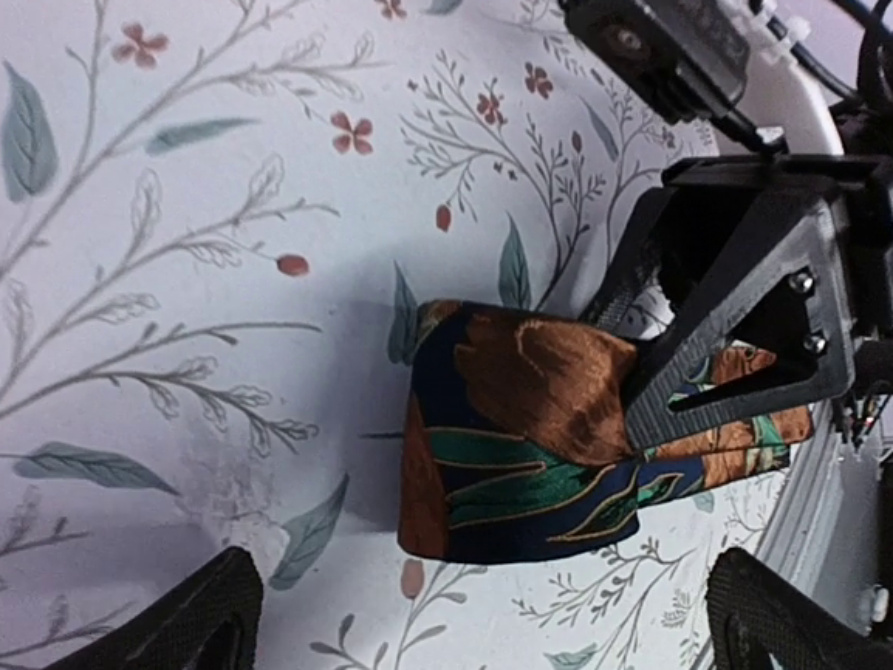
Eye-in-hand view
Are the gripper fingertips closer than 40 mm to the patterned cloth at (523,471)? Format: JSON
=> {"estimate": true}
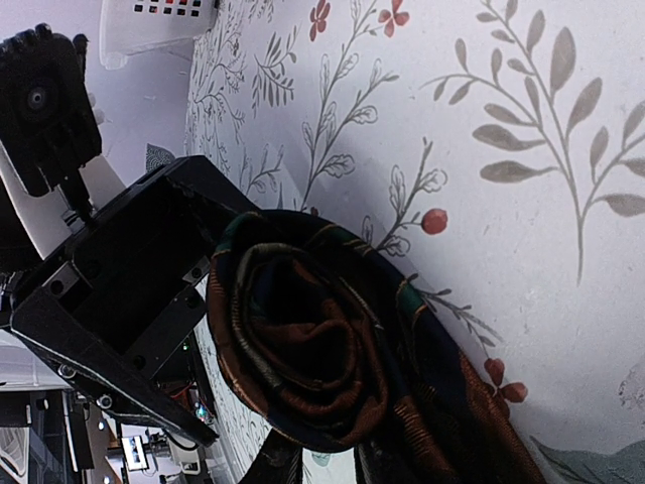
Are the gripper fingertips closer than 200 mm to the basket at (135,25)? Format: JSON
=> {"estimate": false}
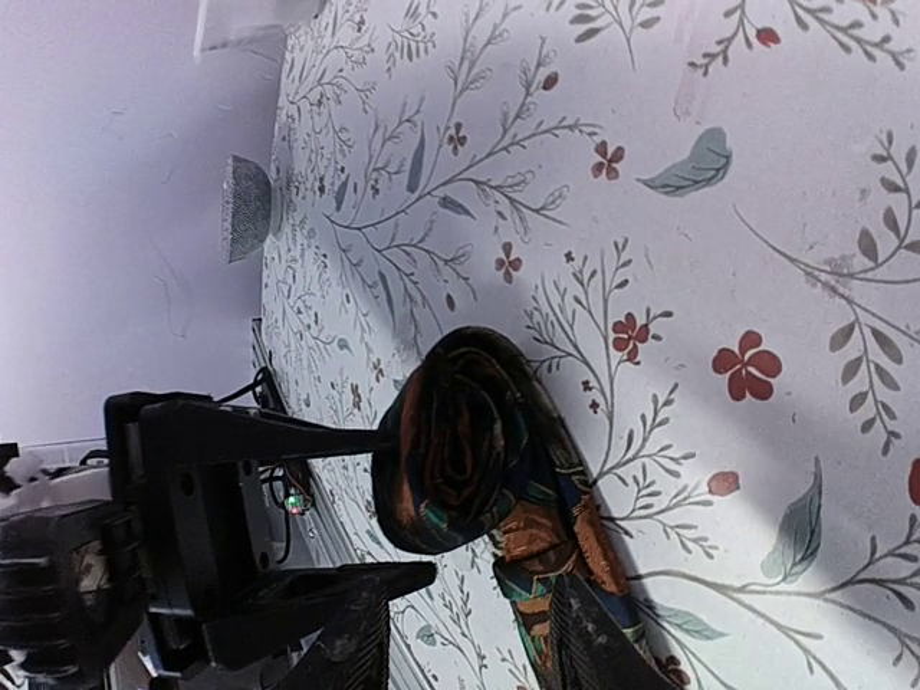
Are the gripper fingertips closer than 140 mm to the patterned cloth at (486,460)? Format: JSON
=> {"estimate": true}
